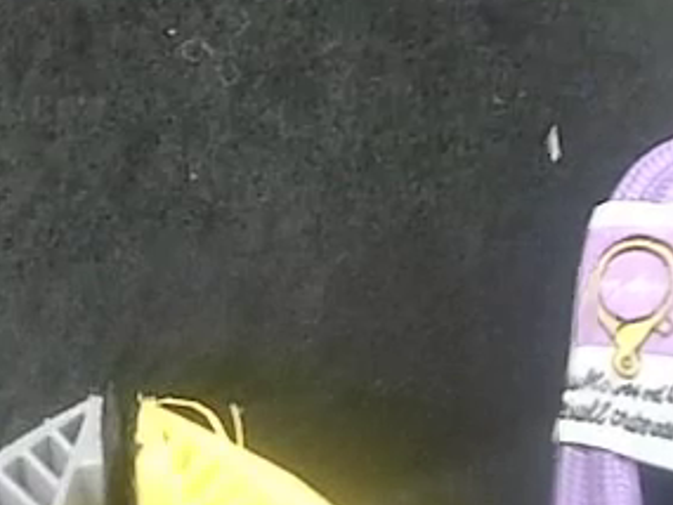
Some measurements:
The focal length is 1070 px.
### depth of pixel column 206, row 489
11.9 cm.

### I'd like the distance from the camera to pixel column 421, row 319.
15.2 cm.

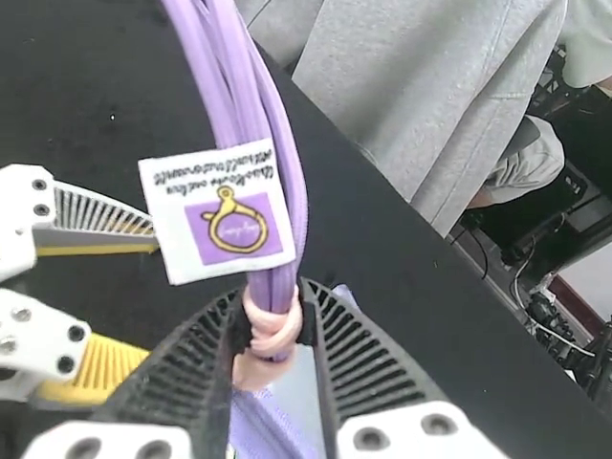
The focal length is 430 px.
### depth of pixel column 180, row 393
8.9 cm.

### I'd like the distance from the camera to pixel column 260, row 285.
11.4 cm.

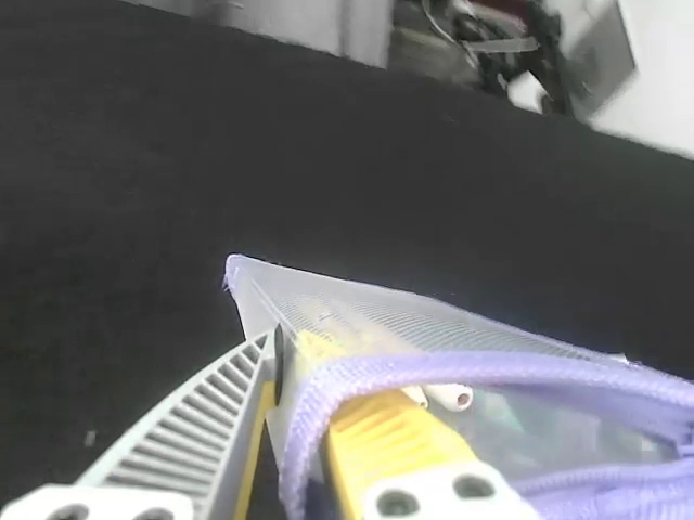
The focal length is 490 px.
### depth of pixel column 79, row 269
29.7 cm.

### I'd like the distance from the camera to pixel column 311, row 68.
38.7 cm.

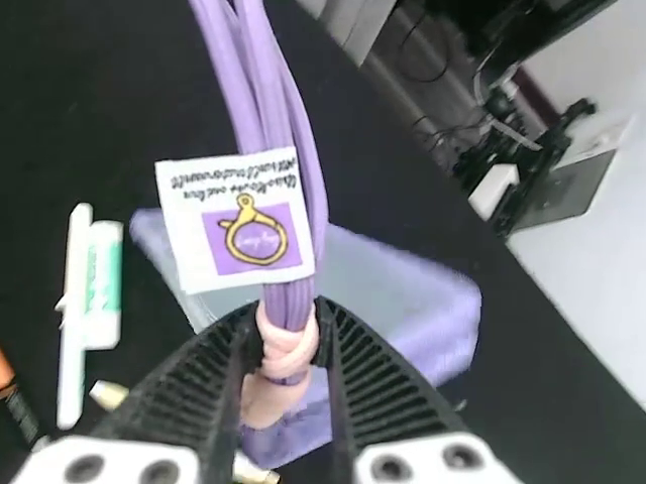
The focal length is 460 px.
### depth of pixel column 581, row 402
48.3 cm.

### I'd like the distance from the camera to pixel column 195, row 158.
35.7 cm.

